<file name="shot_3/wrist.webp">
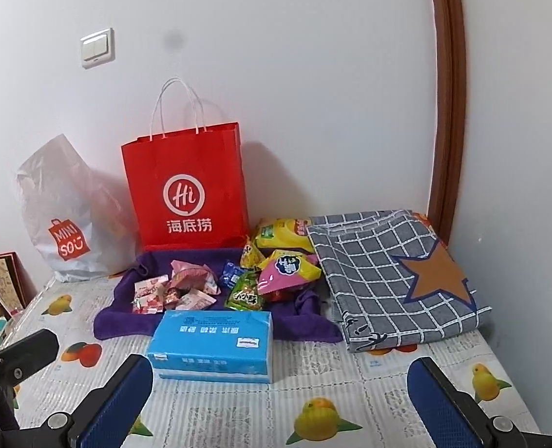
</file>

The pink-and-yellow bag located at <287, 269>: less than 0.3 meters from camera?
No.

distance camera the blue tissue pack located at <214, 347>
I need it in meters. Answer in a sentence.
The picture puts the blue tissue pack located at <214, 347> at a depth of 0.331 meters.

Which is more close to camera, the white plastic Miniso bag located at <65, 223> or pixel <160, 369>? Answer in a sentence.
In the comparison between the white plastic Miniso bag located at <65, 223> and pixel <160, 369>, the closer to the camera is pixel <160, 369>.

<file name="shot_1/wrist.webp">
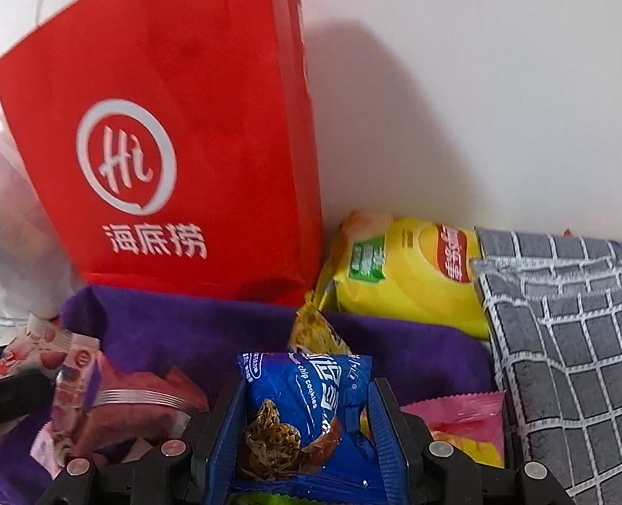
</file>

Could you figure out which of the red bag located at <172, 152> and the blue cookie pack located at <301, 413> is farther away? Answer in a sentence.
Of the red bag located at <172, 152> and the blue cookie pack located at <301, 413>, the one with the larger depth is the red bag.

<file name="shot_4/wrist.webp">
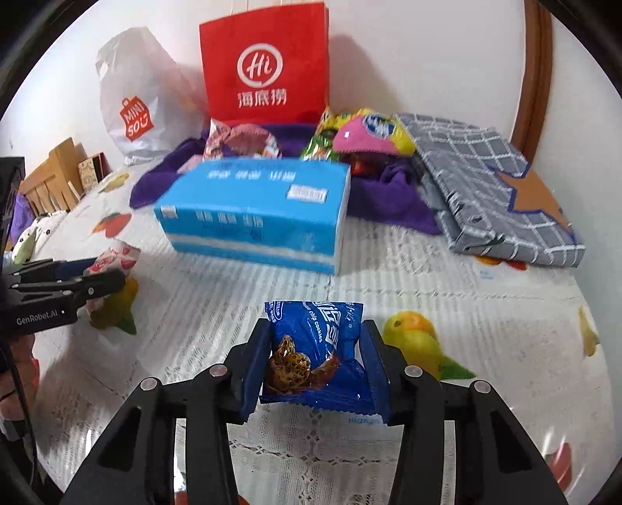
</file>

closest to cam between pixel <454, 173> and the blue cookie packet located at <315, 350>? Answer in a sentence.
Of pixel <454, 173> and the blue cookie packet located at <315, 350>, the lower depth value goes to the blue cookie packet located at <315, 350>.

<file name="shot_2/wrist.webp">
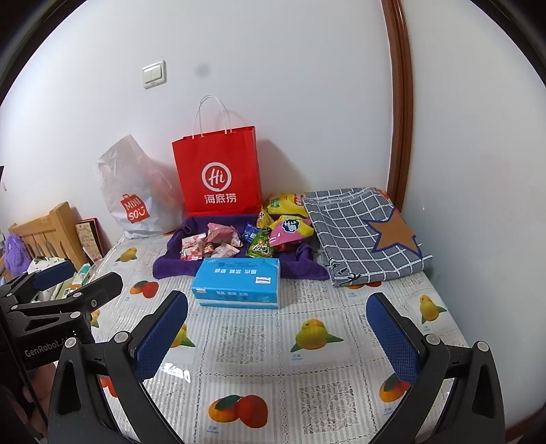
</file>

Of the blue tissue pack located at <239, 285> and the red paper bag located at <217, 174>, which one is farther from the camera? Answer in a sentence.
Checking the red paper bag located at <217, 174> against the blue tissue pack located at <239, 285>, the farther from the camera turns out to be the red paper bag.

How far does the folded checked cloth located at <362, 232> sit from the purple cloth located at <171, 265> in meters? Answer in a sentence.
Between the purple cloth located at <171, 265> and the folded checked cloth located at <362, 232>, the distance is 0.475 meters.

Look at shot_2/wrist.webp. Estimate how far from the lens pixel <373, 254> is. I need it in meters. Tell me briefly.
In camera coordinates, pixel <373, 254> has a depth of 0.445 meters.

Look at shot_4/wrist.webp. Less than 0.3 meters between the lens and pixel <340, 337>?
Yes.

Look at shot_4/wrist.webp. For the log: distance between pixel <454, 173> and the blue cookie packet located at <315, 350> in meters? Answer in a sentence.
The actual distance between pixel <454, 173> and the blue cookie packet located at <315, 350> is close to 0.249 meters.

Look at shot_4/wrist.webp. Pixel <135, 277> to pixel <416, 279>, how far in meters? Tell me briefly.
Pixel <135, 277> and pixel <416, 279> are 0.253 meters apart.

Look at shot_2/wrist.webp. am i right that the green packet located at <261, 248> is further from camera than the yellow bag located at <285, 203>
No.

